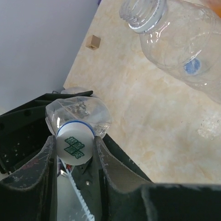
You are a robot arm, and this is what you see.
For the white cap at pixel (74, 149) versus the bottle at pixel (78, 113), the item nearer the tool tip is the white cap.
